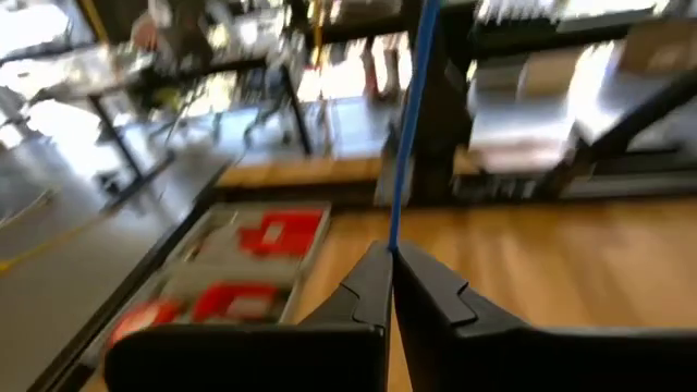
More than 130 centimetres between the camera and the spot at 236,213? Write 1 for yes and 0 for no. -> 0
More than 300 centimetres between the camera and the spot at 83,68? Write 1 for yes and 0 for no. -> 0
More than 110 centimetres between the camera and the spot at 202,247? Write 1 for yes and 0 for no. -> 0
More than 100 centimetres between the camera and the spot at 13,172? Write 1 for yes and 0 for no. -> 1
